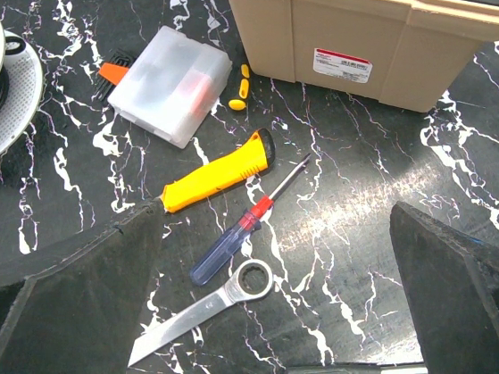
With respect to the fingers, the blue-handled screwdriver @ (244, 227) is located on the left.
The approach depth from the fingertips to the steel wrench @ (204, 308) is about 4.0 cm.
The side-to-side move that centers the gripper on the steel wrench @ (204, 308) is 6.7 cm to the left.
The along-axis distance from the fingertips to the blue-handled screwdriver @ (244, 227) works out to 10.5 cm.
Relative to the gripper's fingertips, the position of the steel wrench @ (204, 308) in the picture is lower.
